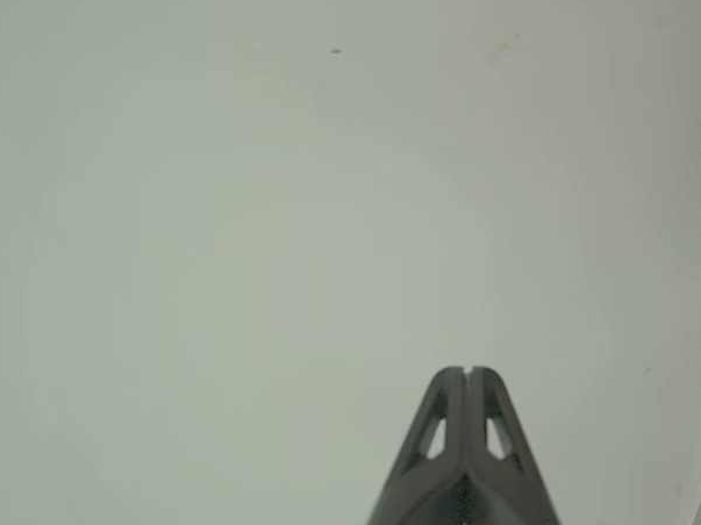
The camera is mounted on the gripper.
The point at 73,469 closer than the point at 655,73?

No.

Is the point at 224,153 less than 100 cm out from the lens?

Yes.

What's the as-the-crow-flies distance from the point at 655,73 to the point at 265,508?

~73.8 cm

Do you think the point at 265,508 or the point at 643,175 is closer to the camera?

The point at 643,175, I think.

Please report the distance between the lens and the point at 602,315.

I'd estimate 65.1 cm.

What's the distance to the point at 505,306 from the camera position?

Depth: 66.3 cm.

